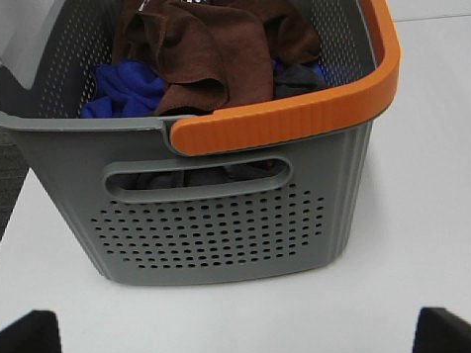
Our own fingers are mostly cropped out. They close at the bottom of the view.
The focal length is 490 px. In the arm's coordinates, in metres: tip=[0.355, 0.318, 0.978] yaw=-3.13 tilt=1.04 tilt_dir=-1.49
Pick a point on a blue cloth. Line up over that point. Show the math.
Blue cloth: at (125, 91)
Where the gripper would land: below the image
Offset right in the image ≈ -0.123 m
Offset up in the image ≈ 0.342 m
Image right, in the arm's axes = (cos(yaw), sin(yaw)) = (cos(-3.13), sin(-3.13)) = (-1.000, -0.012)
Image up, in the arm's axes = (-sin(yaw), cos(yaw)) = (0.012, -1.000)
Move = offset right × image right + offset up × image up = -0.123 × (-1.000, -0.012) + 0.342 × (0.012, -1.000) = (0.127, -0.341) m
New position = tip + move = (0.355, 0.318) + (0.127, -0.341) = (0.482, -0.023) m
Length of the move = √(0.127² + (-0.341)²) = 0.364 m
Lined up to begin with (within 0.02 m)? 0.364 ≥ 0.02, so no
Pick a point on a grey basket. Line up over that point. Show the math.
Grey basket: at (219, 222)
Where the gripper would land: below the image
Offset right in the image ≈ -0.026 m
Offset up in the image ≈ 0.165 m
Image right, in the arm's axes = (cos(yaw), sin(yaw)) = (cos(-3.13), sin(-3.13)) = (-1.000, -0.012)
Image up, in the arm's axes = (-sin(yaw), cos(yaw)) = (0.012, -1.000)
Move = offset right × image right + offset up × image up = -0.026 × (-1.000, -0.012) + 0.165 × (0.012, -1.000) = (0.028, -0.165) m
New position = tip + move = (0.355, 0.318) + (0.028, -0.165) = (0.383, 0.153) m
Length of the move = √(0.028² + (-0.165)²) = 0.167 m
Lined up to begin with (within 0.02 m)? 0.167 ≥ 0.02, so no
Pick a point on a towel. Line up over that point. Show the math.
Towel: at (209, 44)
Where the gripper would land: below the image
Offset right in the image ≈ -0.037 m
Offset up in the image ≈ 0.354 m
Image right, in the arm's axes = (cos(yaw), sin(yaw)) = (cos(-3.13), sin(-3.13)) = (-1.000, -0.012)
Image up, in the arm's axes = (-sin(yaw), cos(yaw)) = (0.012, -1.000)
Move = offset right × image right + offset up × image up = -0.037 × (-1.000, -0.012) + 0.354 × (0.012, -1.000) = (0.041, -0.354) m
New position = tip + move = (0.355, 0.318) + (0.041, -0.354) = (0.396, -0.036) m
Length of the move = √(0.041² + (-0.354)²) = 0.356 m
Lined up to begin with (within 0.02 m)? 0.356 ≥ 0.02, so no
